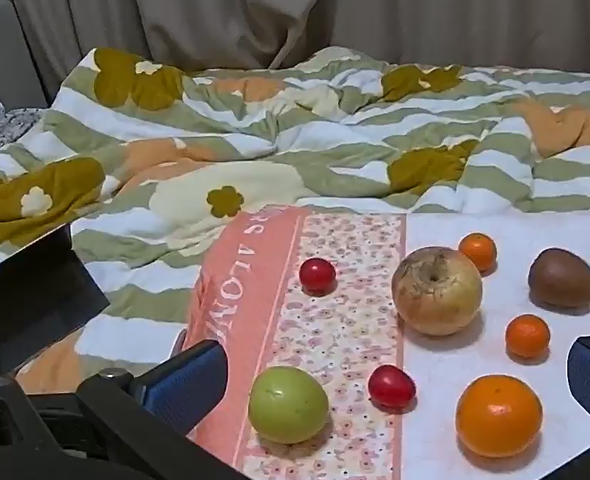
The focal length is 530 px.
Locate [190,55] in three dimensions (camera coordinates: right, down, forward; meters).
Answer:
(-0.335, -0.553, 1.532)

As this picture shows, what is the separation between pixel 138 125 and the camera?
1.163 metres

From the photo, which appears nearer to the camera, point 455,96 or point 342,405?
point 342,405

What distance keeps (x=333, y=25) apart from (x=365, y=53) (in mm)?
141

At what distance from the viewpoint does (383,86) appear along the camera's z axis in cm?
130.0

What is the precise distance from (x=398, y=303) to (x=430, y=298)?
29 mm

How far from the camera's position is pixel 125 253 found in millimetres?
900

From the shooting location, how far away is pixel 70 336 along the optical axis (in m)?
0.764

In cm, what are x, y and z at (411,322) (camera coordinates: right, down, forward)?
(8.9, 6.4, 40.1)

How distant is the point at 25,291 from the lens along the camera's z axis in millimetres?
840

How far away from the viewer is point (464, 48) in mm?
1524

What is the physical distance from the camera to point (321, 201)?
93.8cm

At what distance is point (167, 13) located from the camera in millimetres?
1458

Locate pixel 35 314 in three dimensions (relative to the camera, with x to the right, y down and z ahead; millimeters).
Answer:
(-439, 123, 807)

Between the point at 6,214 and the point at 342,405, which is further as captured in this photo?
the point at 6,214

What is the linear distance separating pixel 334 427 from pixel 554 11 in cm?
151.1

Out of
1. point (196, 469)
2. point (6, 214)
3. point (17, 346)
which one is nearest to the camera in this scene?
point (196, 469)

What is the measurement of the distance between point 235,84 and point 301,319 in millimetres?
956

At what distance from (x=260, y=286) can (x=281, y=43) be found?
3.927 feet

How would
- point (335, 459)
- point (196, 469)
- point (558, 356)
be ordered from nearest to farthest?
point (196, 469), point (335, 459), point (558, 356)

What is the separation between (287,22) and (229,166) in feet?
2.171

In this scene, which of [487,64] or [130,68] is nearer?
[130,68]

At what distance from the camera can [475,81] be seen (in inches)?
49.99
